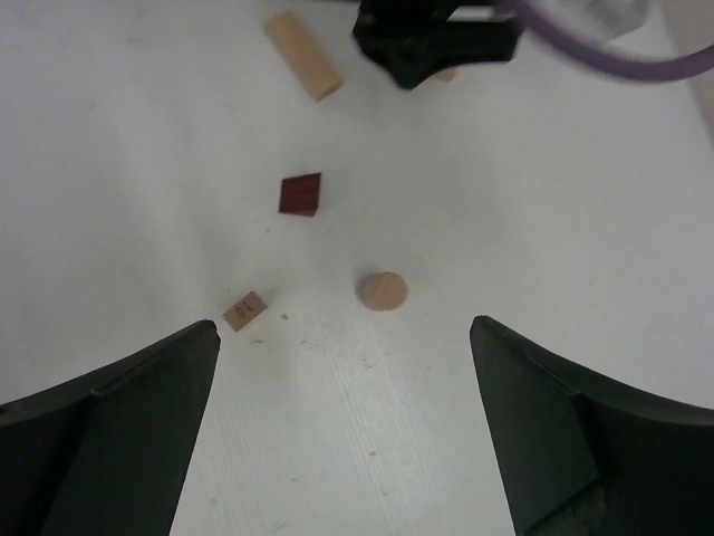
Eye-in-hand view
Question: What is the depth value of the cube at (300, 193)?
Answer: 13.7 inches

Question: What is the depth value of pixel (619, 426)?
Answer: 2.6 inches

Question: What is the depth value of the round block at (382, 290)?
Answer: 13.3 inches

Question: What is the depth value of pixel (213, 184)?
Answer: 13.7 inches

